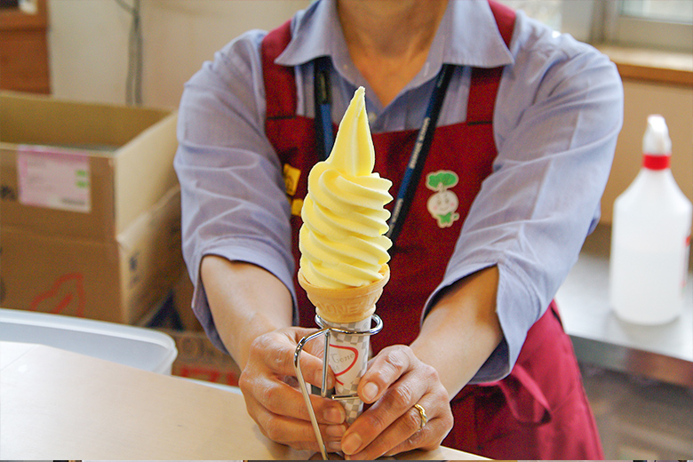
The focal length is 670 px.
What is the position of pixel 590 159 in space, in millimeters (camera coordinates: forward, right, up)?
(977, 357, 105)

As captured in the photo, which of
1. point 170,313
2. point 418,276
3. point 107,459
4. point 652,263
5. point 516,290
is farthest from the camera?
point 170,313

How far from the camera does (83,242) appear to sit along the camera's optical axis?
1434 mm

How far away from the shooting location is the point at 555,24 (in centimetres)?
184

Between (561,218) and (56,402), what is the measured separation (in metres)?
0.66

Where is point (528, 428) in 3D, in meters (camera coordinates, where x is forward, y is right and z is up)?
(1.00, 0.27, -0.30)

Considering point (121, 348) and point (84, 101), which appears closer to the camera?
point (121, 348)

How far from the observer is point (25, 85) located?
210 centimetres

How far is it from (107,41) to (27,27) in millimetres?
288

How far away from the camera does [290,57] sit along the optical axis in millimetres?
1091

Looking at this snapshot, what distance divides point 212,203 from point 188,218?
2.3 inches

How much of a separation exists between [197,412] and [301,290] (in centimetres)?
31

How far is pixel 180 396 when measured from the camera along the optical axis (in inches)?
27.6

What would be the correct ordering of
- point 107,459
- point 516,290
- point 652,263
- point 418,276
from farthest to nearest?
point 652,263
point 418,276
point 516,290
point 107,459

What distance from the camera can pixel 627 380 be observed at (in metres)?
1.61

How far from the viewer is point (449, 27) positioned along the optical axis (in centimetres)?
106

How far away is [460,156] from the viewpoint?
40.5 inches

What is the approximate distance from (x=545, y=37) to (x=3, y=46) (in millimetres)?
1695

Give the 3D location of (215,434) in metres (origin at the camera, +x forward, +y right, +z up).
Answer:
(0.65, -0.13, -0.20)

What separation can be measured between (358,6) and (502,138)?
0.31m

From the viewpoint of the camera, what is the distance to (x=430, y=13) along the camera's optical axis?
3.56ft

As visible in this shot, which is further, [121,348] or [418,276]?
[418,276]
